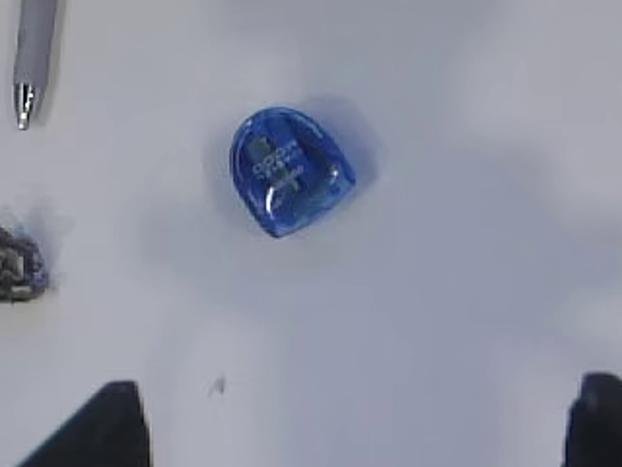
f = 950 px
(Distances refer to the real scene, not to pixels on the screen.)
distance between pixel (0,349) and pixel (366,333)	5 inches
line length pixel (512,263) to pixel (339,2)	4 inches
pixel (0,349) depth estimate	14 inches
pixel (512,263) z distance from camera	12 inches
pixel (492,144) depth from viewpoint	13 inches
